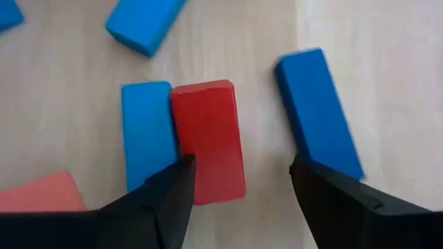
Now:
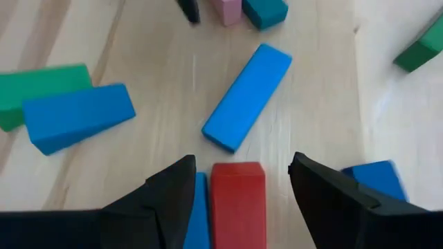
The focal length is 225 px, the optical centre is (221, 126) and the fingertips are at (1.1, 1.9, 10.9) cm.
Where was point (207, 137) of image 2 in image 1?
[115, 37]
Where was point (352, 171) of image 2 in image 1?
[282, 65]
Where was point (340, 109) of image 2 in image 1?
out of view
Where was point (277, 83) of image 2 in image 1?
out of view
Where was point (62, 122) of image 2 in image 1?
out of view
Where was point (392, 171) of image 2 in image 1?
[323, 61]
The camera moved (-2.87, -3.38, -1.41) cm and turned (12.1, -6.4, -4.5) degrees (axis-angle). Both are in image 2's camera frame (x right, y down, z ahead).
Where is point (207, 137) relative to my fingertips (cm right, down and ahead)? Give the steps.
In image 1: (115, 37)
Lens distortion: small
Without the rotation = (115, 37) rotated by (-12.1, 6.4, 4.5) degrees = (154, 85)
Shift in x = 154 − 207 = -53 px
Pixels from centre = 154 − 221 = -67 px
Depth = (focal length × move right − pixels from centre × move ahead) ÷ shift = (225 × (-2.87) − (-67) × (-1.41)) ÷ (-53) = (-645.75 − 94.47) ÷ (-53) = -740.22 ÷ (-53) = 14.0 cm
Right of the camera = (x − centre x) × depth ÷ focal length = (207 − 221) × 14.0 ÷ 225 = -0.9 cm
Down from the camera = (y − centre y) × depth ÷ focal length = (137 − 126) × 14.0 ÷ 225 = 0.7 cm
Offset = (right, down, depth) − fingertips = (-0.9, 0.7, 14.0) − (1.1, 1.9, 10.9) = (-2.0, -1.2, 3.1) cm
If I closed now, would that point be between the fingertips? no
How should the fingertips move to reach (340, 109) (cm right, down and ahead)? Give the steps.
In image 1: out of view, so can't triangulate
Depth ≈ 15.4 cm
Right of the camera = (x − centre x) × depth ÷ focal length = (340 − 221) × 15.4 ÷ 225 = 8.1 cm
Down from the camera = (y − centre y) × depth ÷ focal length = (109 − 126) × 15.4 ÷ 225 = -1.2 cm
Offset = (right, down, depth) − fingertips = (8.1, -1.2, 15.4) − (1.1, 1.9, 10.9) = (7.0, -3.1, 4.5) cm
If I closed now, would that point be between the fingertips? no
